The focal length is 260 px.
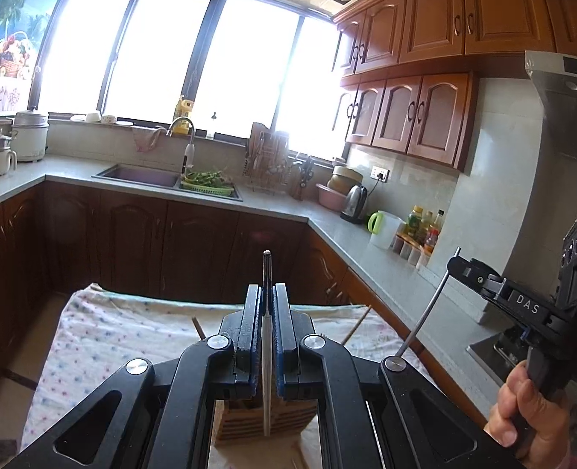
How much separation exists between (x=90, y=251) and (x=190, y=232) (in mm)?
569

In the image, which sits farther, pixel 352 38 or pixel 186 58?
pixel 186 58

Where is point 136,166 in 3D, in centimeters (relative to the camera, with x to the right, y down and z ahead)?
(-96.3, -42.9, 143.6)

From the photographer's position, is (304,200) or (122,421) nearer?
(122,421)

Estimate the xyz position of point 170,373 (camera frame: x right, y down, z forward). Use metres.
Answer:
(-0.035, 0.043, 0.066)

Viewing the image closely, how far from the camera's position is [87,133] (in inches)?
50.66

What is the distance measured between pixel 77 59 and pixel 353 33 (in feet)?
6.667

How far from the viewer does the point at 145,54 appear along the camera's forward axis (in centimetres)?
137.0

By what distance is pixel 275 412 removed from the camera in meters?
0.266

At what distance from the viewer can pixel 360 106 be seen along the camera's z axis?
4.909 feet

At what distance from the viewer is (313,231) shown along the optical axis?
4.276 feet

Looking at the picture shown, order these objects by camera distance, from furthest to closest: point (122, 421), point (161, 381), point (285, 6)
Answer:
point (285, 6) > point (161, 381) > point (122, 421)

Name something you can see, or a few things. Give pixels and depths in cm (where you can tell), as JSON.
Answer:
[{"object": "sink", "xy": [140, 177]}, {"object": "cloth-covered table", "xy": [114, 329], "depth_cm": 39.7}, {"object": "thin metal chopstick", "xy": [267, 262]}, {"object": "slatted wooden utensil holder", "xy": [234, 423], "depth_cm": 25.1}, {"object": "kettle", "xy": [353, 203], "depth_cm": 151.7}]

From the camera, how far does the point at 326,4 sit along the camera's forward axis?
140.6cm

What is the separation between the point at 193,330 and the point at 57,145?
176.4cm

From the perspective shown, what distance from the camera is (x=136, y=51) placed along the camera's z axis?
133.6 centimetres

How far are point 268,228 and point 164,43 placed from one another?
5.093ft

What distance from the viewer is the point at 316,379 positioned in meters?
0.069
